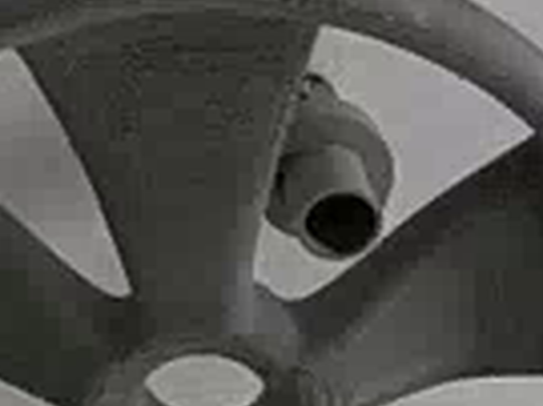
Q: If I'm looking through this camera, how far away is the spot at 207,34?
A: 20.9 cm
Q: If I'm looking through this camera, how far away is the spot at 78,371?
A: 27.1 cm
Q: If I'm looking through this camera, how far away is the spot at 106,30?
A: 20.6 cm
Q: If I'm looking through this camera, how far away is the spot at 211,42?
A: 21.1 cm
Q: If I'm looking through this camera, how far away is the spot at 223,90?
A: 22.0 cm
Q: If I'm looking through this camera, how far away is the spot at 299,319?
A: 27.8 cm
